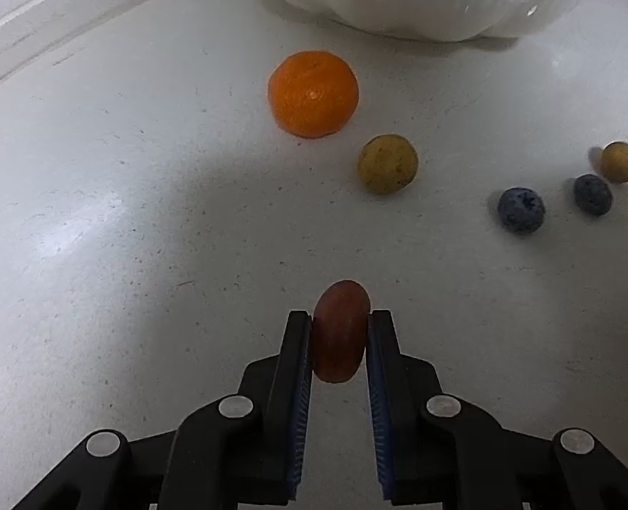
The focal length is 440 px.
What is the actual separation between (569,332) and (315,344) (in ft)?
0.379

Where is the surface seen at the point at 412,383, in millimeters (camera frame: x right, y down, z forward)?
(20, 27, 86)

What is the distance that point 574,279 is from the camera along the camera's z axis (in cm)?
17.1

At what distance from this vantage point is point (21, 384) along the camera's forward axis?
6.11 inches

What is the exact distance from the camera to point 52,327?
16.9 centimetres

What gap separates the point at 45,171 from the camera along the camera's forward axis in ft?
0.696

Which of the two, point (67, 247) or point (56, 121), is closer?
point (67, 247)

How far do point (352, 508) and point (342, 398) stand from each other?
0.042 metres

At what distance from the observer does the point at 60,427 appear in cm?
14.7

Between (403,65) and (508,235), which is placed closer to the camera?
(508,235)

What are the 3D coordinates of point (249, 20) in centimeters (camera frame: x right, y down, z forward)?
(-4.7, -16.3, 27.3)

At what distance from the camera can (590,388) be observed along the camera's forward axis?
0.484 ft

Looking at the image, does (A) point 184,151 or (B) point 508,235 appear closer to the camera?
(B) point 508,235

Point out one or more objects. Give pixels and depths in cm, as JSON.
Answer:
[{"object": "smaller tan fruit", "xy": [619, 162], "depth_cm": 18.6}, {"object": "counter", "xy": [58, 228], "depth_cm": 19.4}, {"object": "grape", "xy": [339, 331], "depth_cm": 11.5}, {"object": "orange", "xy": [313, 93], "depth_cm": 19.1}, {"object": "dull yellow round fruit", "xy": [387, 164], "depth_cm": 18.2}]

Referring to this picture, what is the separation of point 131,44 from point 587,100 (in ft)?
1.038

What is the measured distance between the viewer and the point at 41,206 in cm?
20.1

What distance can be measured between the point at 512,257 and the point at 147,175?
7.01 inches

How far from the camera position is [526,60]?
24.8cm
